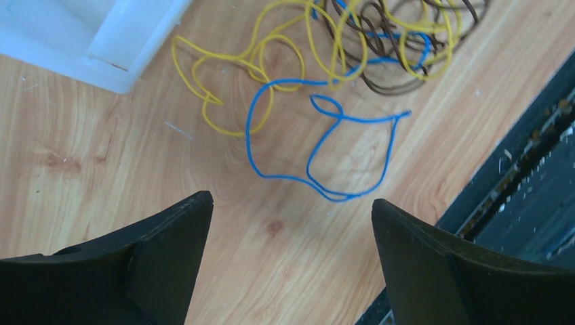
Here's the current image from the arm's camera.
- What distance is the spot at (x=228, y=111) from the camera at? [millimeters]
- It's roughly 204 millimeters from the lens.
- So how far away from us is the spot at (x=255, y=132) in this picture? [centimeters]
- It's roughly 21.0 centimeters from the lens.
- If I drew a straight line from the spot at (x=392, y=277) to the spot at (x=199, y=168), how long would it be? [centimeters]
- Approximately 15.7 centimeters.
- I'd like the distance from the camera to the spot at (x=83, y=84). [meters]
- 0.197 meters or so.
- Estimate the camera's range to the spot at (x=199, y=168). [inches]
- Roughly 8.7 inches.
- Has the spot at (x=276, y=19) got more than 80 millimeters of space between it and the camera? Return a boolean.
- true
